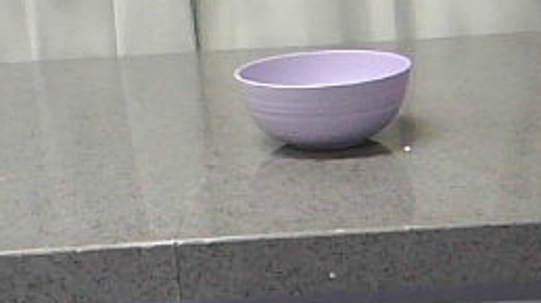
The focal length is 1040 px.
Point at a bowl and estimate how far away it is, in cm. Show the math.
Pixel: (312, 97)
Opposite edges: (245, 99), (402, 99)
Size in pixels = 402 − 245 = 157 px
Real size ≈ 11.3 cm
Depth = focal length × real size / size in pixels = 1040 × 11.3 / 157 = 74.9 cm
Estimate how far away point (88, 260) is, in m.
0.606
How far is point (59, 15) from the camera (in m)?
1.216
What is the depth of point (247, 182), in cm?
70.7
